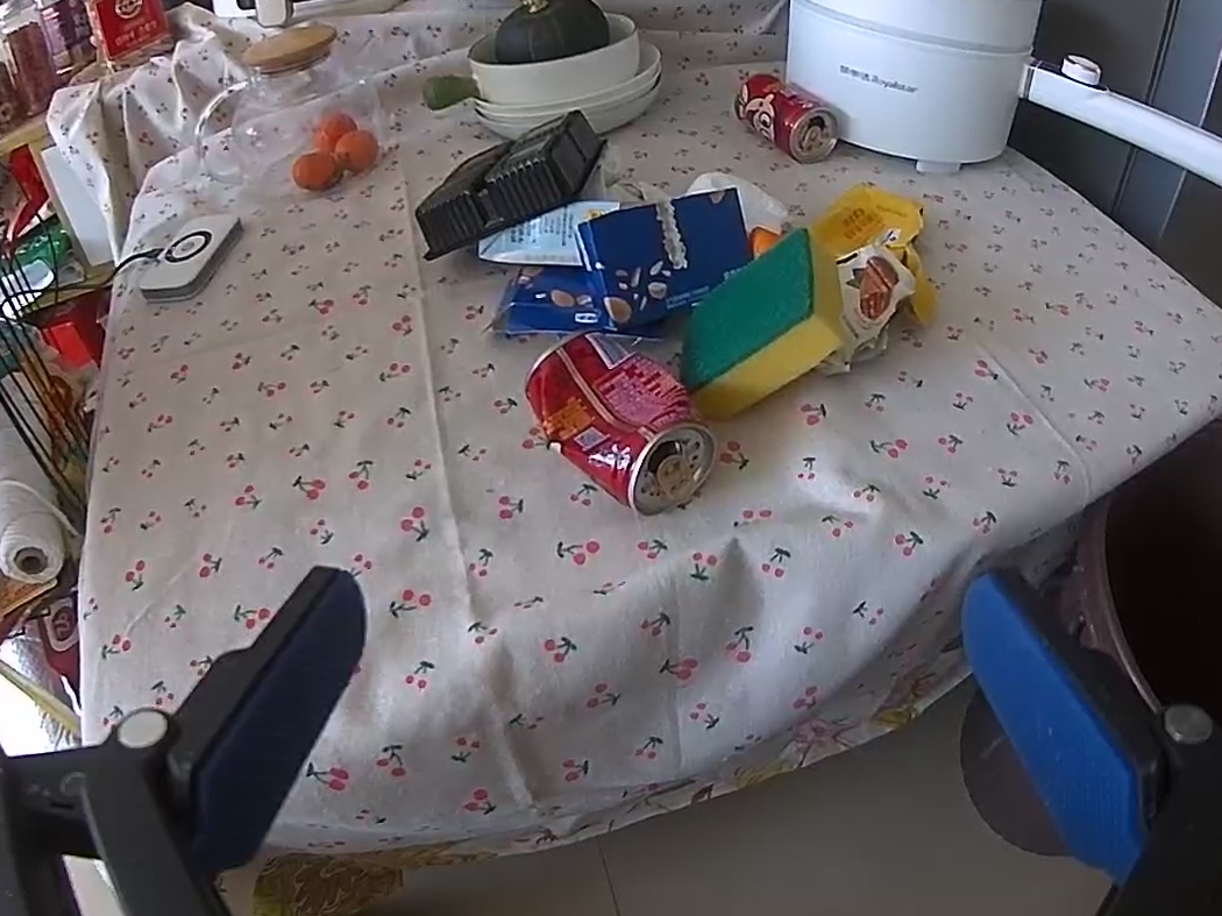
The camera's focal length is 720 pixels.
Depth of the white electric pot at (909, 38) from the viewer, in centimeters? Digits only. 48.3
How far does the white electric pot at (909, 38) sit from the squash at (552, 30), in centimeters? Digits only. 28.8
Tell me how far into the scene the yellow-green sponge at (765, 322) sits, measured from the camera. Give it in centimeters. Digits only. 31.8
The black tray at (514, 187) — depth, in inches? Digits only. 15.8
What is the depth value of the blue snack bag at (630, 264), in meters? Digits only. 0.360
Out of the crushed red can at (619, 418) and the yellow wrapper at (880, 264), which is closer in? crushed red can
